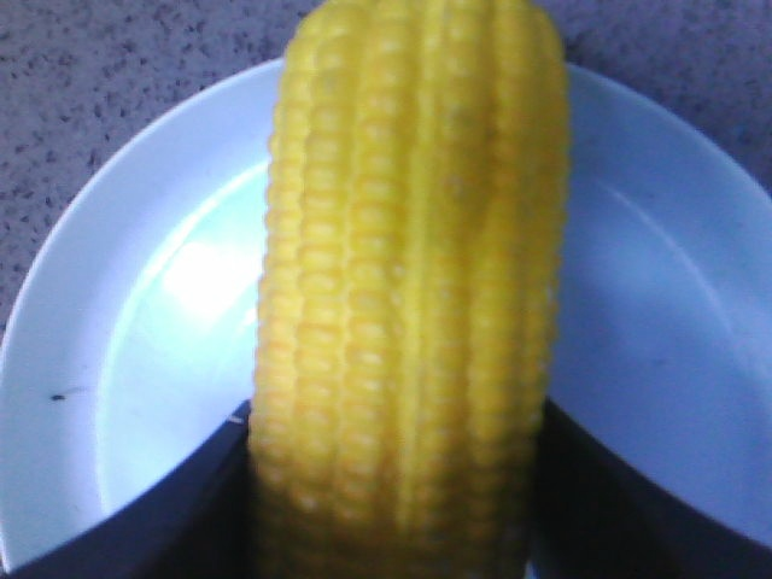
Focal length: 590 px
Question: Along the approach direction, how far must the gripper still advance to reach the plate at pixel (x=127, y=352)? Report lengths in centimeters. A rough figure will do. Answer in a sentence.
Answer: The plate at pixel (x=127, y=352) lies ahead of the gripper tips, along the gripper axis, by 3 cm.

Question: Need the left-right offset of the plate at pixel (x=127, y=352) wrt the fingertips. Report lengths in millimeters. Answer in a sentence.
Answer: With respect to the gripper tips, the lateral displacement of the plate at pixel (x=127, y=352) is 64 mm to the left.

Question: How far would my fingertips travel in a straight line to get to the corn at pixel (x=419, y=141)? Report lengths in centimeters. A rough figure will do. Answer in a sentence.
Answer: The Euclidean distance from the gripper fingertips to the corn at pixel (x=419, y=141) is 6 cm.

